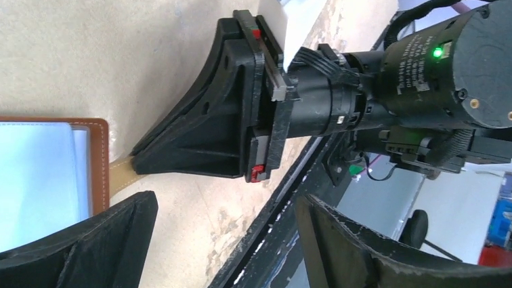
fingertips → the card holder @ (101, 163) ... 3 in.
